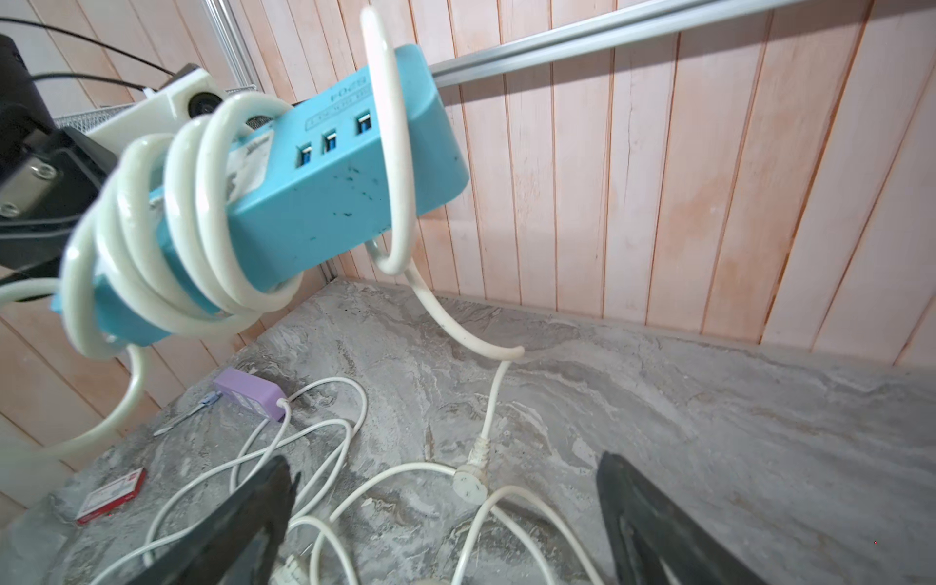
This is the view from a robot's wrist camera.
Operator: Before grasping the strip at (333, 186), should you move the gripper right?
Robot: no
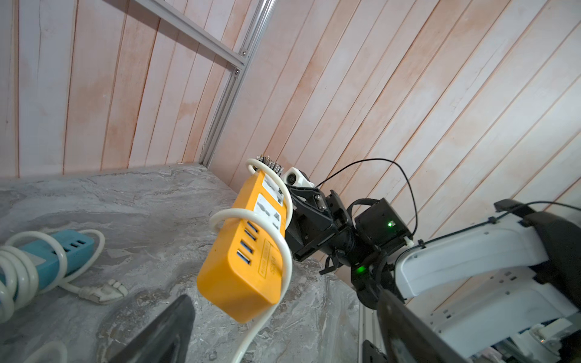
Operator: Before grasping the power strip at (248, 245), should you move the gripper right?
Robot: no
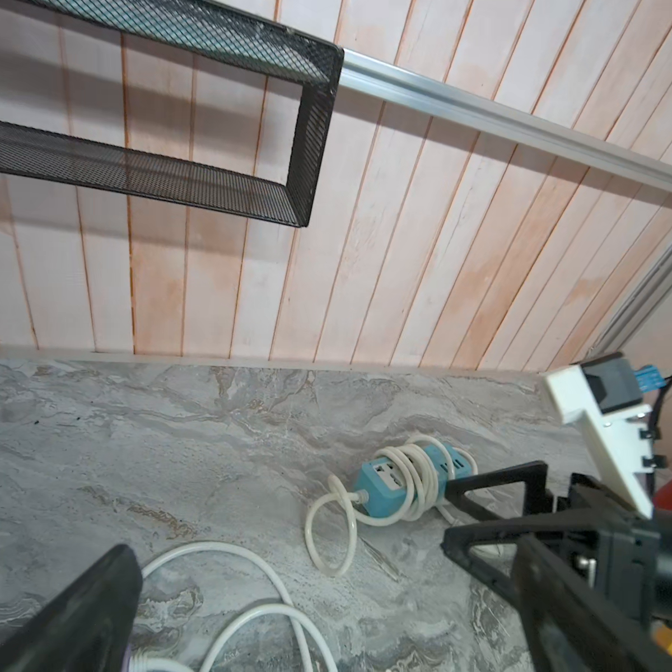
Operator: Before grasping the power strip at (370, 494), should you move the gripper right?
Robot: yes
